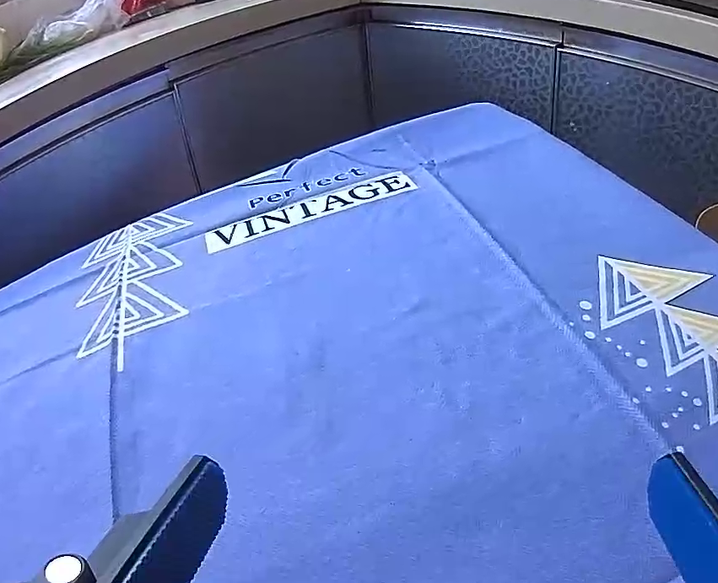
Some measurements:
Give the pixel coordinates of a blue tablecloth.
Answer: [401, 339]
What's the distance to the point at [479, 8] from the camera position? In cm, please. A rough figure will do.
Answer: Roughly 67 centimeters.
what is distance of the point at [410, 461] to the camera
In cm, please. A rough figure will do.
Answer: Roughly 23 centimeters.
